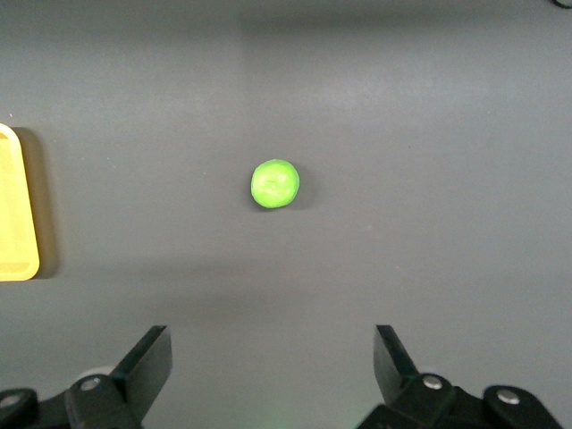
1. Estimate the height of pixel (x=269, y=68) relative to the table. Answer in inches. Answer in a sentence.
It's 0.0 inches up.
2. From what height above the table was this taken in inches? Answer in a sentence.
It's 22.8 inches up.
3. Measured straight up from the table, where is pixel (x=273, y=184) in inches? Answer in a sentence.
It's 2.3 inches up.
